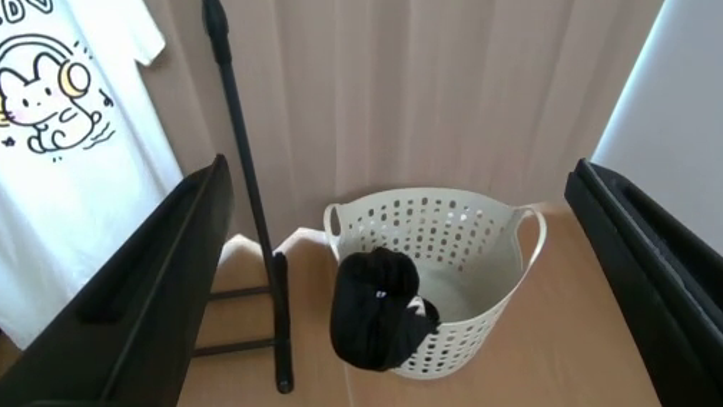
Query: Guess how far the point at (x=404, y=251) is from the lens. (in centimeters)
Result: Approx. 125 cm.
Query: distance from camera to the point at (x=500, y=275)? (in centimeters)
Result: Approx. 107 cm.
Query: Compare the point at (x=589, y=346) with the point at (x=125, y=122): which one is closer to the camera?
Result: The point at (x=125, y=122).
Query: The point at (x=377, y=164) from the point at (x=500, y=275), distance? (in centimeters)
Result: Approx. 42 cm.
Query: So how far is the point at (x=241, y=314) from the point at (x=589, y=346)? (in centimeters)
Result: Approx. 90 cm.
